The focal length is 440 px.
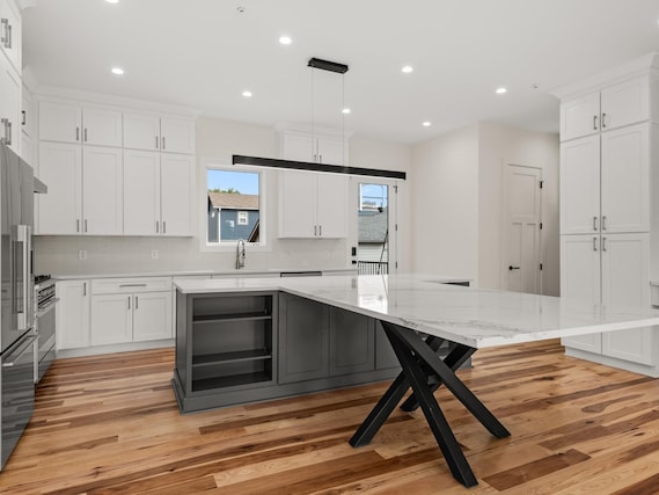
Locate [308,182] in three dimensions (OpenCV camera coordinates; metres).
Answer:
(-0.28, -0.86, 5.83)

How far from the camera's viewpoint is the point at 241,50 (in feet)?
12.1

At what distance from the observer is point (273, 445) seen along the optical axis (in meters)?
2.44

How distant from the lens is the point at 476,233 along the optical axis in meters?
5.62

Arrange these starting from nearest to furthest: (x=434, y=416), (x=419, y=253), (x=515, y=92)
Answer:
(x=434, y=416), (x=515, y=92), (x=419, y=253)

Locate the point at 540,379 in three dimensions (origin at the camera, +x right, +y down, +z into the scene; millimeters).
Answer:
(1775, 1111, 3664)

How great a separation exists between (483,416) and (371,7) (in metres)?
2.74

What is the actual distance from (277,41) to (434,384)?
2828mm

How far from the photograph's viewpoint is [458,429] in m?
2.65

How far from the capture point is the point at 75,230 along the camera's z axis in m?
4.63

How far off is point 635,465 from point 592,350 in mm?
2202

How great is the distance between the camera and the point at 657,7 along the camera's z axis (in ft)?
9.64

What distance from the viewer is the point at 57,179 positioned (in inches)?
179

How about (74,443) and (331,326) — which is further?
(331,326)

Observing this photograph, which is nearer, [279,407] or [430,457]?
[430,457]

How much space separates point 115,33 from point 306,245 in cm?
346

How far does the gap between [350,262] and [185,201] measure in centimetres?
251

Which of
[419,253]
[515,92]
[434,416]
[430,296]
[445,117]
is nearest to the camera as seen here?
[434,416]

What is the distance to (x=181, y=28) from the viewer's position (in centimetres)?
332

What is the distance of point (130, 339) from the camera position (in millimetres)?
4592

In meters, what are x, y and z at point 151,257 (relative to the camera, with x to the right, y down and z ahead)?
(-2.11, 0.12, 5.22)

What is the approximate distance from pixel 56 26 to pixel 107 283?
2362mm

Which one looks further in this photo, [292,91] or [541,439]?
[292,91]
